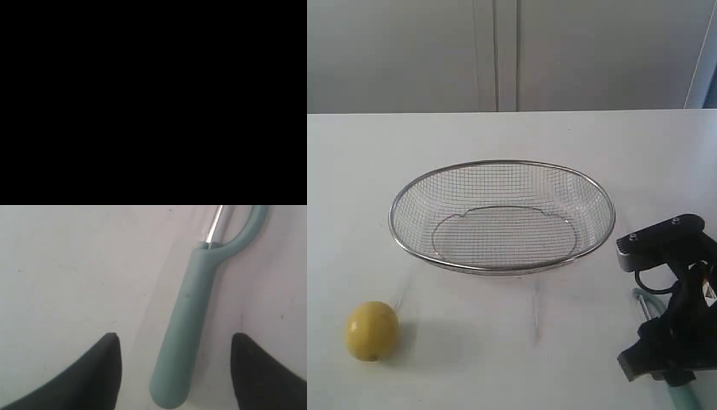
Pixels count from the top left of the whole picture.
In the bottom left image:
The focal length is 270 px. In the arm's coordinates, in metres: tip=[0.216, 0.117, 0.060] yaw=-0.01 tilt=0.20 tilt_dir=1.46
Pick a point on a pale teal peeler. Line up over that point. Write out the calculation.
Pale teal peeler: at (191, 312)
Where the gripper would land: (170, 326)
Error right in the image ≈ 0.012 m
Error up in the image ≈ 0.010 m
Image right, in the arm's axes = (cos(yaw), sin(yaw)) = (cos(-0.01), sin(-0.01)) = (1.000, -0.010)
Image up, in the arm's axes = (-sin(yaw), cos(yaw)) = (0.010, 1.000)
Move = error right × image right + error up × image up = 0.012 × (1.000, -0.010) + 0.010 × (0.010, 1.000) = (0.012, 0.010) m
New position = tip + move = (0.216, 0.117) + (0.012, 0.010) = (0.228, 0.127) m
Length of the move = √(0.012² + 0.010²) = 0.016 m
Lined up to begin with (within 0.02 m)? 0.016 < 0.02, so yes
